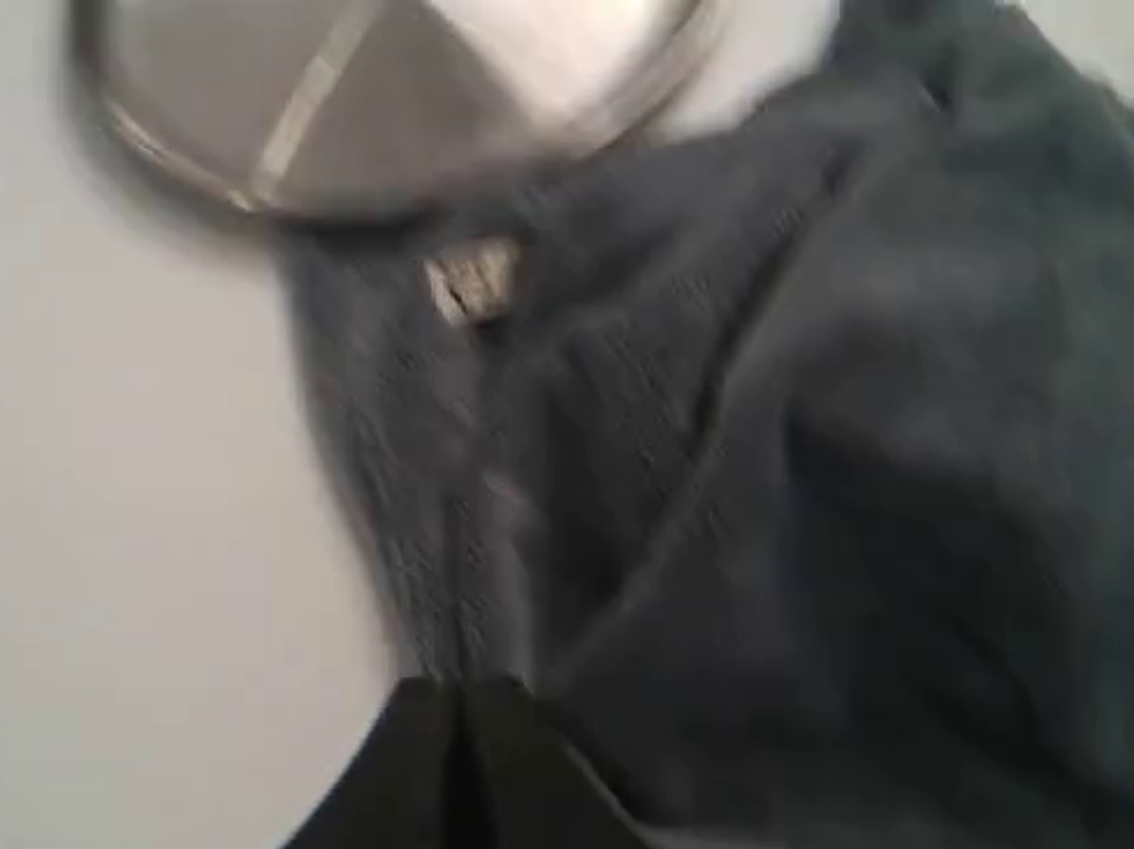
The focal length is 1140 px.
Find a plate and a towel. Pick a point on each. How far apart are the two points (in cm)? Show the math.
Plate: pixel (379, 96), depth ≈ 43.0 cm
Towel: pixel (801, 465), depth ≈ 29.3 cm
Offset in the image plane ≈ 18.4 cm
Depth offset = 43.0 − 29.3 = 13.7 cm
Total distance = √(offset in the image plane² + depth offset²) = √(18.4² + 13.7²) = 22.9 cm
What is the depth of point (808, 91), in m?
0.380
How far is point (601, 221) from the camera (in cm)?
36.7
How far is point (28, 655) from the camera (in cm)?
36.8
